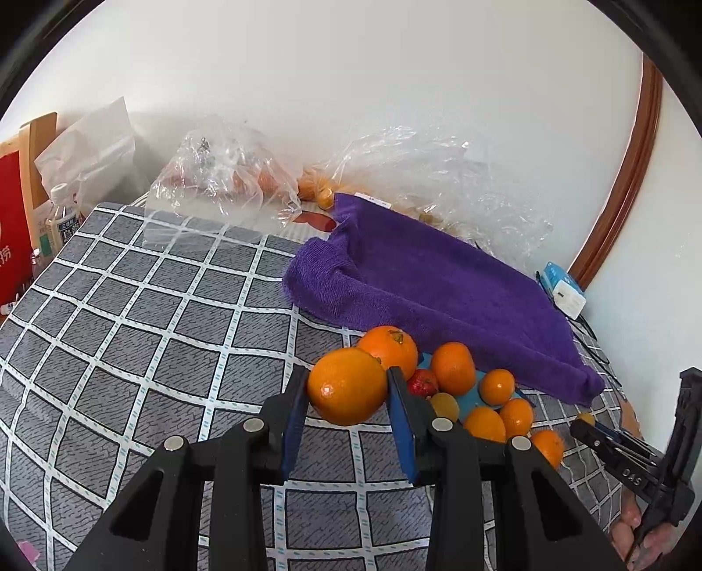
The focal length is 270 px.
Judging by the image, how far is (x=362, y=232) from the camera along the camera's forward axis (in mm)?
315

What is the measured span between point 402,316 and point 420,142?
307 mm

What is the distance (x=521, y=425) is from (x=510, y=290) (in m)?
0.268

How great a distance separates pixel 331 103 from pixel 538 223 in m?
0.418

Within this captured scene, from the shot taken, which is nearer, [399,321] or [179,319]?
[179,319]

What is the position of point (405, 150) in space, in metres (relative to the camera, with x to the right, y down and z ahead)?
(0.093, -0.246, 0.373)

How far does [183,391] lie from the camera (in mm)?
128

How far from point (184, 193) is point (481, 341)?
12.84 inches

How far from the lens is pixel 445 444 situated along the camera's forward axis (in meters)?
0.065

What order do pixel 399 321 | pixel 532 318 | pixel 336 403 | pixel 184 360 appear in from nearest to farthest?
pixel 336 403 → pixel 184 360 → pixel 399 321 → pixel 532 318

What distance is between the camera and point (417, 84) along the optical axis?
33.4 cm

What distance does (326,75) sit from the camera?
32.5 cm

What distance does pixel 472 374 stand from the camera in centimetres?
17.8

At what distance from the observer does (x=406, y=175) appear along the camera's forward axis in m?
0.401

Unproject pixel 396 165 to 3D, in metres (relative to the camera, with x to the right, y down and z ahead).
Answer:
(0.081, -0.226, 0.392)

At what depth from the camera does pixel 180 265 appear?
7.73 inches

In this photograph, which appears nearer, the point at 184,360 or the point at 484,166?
the point at 184,360
